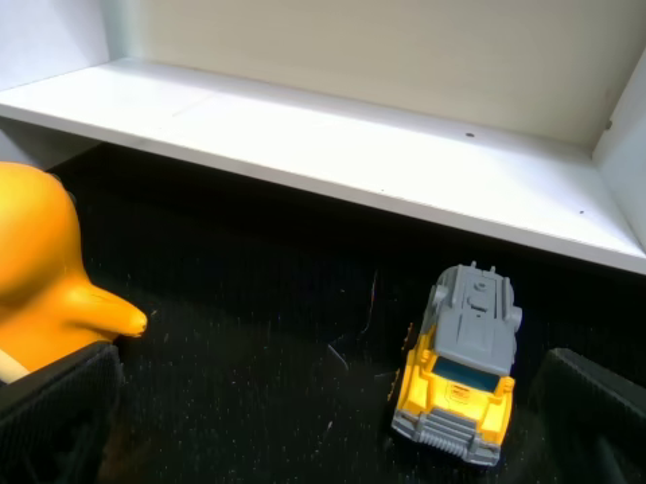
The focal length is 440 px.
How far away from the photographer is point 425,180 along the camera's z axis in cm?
33.4

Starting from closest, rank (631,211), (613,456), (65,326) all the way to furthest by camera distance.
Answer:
1. (613,456)
2. (65,326)
3. (631,211)

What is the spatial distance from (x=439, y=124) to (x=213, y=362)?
32.5cm

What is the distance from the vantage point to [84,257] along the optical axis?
35.2cm

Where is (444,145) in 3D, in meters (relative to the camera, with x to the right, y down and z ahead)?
(0.110, -0.088, 0.402)

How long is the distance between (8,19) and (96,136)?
5.78 inches

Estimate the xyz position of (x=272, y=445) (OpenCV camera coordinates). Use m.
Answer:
(-0.028, 0.113, 0.240)

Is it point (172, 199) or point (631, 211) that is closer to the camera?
point (631, 211)

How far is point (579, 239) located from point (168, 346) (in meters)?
0.28

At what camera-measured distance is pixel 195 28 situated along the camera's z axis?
478mm

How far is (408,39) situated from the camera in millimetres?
438

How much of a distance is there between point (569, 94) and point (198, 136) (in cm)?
35.4

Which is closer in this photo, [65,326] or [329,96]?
[65,326]

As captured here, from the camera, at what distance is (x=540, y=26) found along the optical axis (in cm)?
40.6

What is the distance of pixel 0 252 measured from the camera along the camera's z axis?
167 mm

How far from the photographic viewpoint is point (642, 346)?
1.160 feet

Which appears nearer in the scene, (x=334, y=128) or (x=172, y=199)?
(x=334, y=128)

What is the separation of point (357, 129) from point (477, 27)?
0.15 m

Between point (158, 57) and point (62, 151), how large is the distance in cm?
15.7

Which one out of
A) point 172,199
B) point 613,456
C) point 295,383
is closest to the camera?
point 613,456

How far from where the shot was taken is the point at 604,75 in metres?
0.41

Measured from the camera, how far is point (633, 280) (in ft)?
1.41

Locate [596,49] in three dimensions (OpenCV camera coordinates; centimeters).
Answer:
(24.7, -17.5, 40.4)
